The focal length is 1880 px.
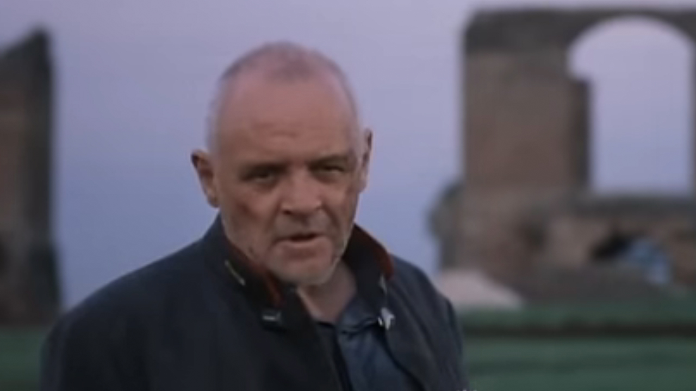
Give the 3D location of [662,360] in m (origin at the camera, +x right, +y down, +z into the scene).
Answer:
(1.32, 0.69, 7.88)

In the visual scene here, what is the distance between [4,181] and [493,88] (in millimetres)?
5775

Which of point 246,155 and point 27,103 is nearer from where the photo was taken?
point 246,155

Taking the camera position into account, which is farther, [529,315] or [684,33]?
[684,33]

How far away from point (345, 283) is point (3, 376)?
5.82 metres

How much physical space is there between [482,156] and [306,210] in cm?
2004

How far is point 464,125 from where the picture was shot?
21.6m

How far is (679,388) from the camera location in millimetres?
6500

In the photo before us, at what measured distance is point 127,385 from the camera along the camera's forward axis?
1.44 m

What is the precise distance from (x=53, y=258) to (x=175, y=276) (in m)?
17.5

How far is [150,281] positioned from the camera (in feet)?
4.94

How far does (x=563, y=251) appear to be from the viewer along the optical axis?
20.5 meters

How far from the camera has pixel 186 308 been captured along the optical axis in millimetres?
1491

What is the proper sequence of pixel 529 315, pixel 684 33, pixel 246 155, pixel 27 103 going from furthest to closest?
pixel 684 33 → pixel 27 103 → pixel 529 315 → pixel 246 155

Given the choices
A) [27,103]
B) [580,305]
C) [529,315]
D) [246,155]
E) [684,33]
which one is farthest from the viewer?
[684,33]

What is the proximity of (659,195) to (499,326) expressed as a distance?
1133 centimetres

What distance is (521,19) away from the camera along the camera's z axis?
21078 mm

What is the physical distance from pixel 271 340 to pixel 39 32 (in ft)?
57.3

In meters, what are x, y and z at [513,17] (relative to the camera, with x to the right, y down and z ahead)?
(1.85, -2.00, 21.08)

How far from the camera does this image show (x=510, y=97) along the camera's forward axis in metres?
21.2

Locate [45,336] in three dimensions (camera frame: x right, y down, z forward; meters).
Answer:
(-0.25, 0.12, 1.58)

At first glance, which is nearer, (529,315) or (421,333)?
(421,333)

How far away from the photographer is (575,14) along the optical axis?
21484 millimetres
